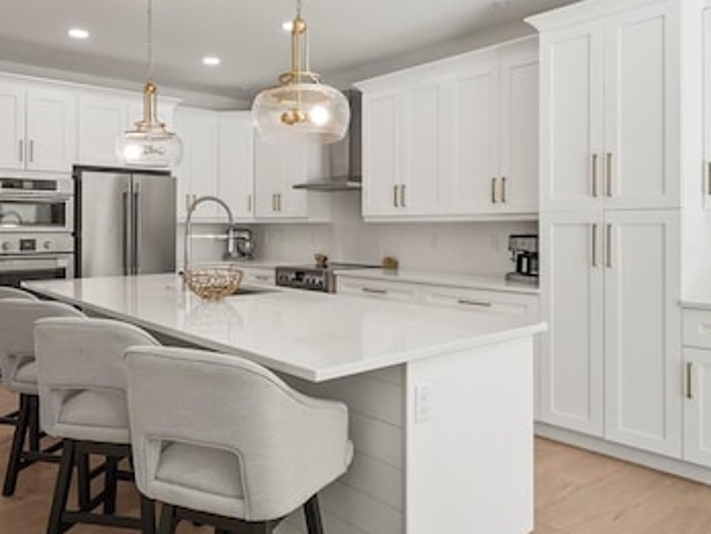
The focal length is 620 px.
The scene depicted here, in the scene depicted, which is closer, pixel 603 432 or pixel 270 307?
pixel 270 307

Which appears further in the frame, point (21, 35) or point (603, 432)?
point (21, 35)

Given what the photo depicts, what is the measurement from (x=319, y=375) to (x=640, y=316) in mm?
2308

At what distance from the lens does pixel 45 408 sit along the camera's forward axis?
6.91ft

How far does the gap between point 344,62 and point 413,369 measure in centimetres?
408

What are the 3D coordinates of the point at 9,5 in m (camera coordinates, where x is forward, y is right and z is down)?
(3.65, -2.19, -1.66)

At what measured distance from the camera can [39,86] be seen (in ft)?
15.3

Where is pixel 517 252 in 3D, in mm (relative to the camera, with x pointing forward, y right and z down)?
(4253, 1074, -109)

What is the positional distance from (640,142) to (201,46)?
324cm

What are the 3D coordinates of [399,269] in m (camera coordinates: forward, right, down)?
(5.29, 0.36, 0.00)

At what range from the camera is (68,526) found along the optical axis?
229 cm

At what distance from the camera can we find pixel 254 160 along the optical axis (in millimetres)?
6162

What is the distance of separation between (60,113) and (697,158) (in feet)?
14.6

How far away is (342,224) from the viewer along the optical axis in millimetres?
5809

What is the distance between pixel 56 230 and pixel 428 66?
3207 millimetres

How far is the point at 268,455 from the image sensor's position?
1576 mm

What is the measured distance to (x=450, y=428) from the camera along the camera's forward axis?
2015mm

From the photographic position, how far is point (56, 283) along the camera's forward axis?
3713mm

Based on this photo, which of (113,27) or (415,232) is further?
(415,232)

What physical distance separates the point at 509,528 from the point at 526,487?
160 millimetres

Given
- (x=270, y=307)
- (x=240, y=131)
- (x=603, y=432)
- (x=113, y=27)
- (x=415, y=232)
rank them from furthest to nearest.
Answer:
1. (x=240, y=131)
2. (x=415, y=232)
3. (x=113, y=27)
4. (x=603, y=432)
5. (x=270, y=307)

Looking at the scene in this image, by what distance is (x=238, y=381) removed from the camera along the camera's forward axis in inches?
60.2

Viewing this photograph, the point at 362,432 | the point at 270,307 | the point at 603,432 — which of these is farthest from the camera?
the point at 603,432
